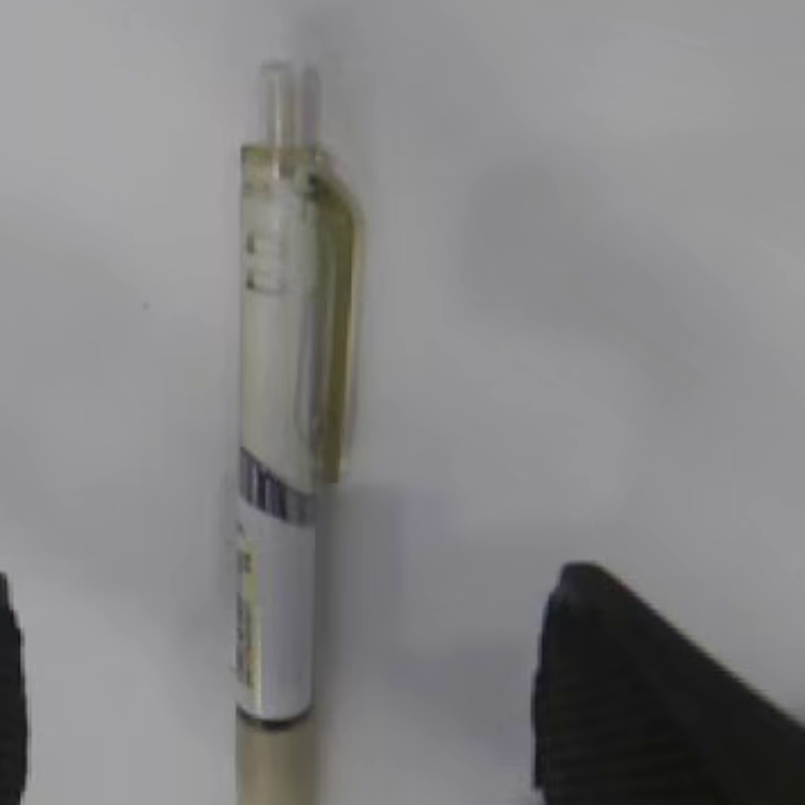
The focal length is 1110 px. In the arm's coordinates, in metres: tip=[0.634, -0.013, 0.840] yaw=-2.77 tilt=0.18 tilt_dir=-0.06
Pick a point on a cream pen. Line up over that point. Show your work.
Cream pen: pixel (286, 545)
Where the gripper would land: (312, 449)
Error right in the image ≈ -0.004 m
Error up in the image ≈ -0.015 m
Image right, in the arm's axes = (cos(yaw), sin(yaw)) = (cos(-2.77), sin(-2.77)) = (-0.932, -0.363)
Image up, in the arm's axes = (-sin(yaw), cos(yaw)) = (0.363, -0.932)
Move = error right × image right + error up × image up = -0.004 × (-0.932, -0.363) + (-0.015) × (0.363, -0.932) = (-0.002, 0.015) m
Goal = tip + move = (0.634, -0.013) + (-0.002, 0.015) = (0.632, 0.002) m
Distance to move = √((-0.002)² + 0.015²) = 0.015 m
Lined up to begin with (within 0.02 m)? 0.015 < 0.02, so yes
